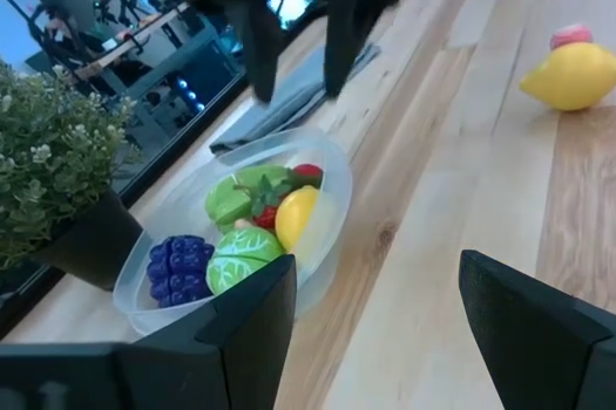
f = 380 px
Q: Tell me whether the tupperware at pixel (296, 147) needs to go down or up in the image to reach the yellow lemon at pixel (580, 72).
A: Up
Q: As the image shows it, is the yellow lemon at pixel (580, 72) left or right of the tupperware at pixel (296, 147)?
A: Right
